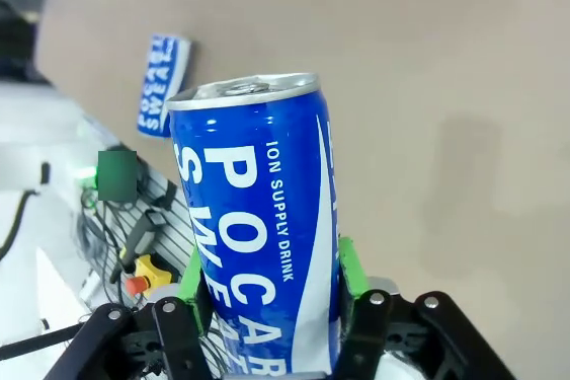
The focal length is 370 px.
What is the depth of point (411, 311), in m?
0.097
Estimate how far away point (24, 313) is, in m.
1.726
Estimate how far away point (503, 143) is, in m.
0.259
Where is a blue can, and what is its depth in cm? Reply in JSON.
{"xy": [252, 138], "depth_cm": 9.2}
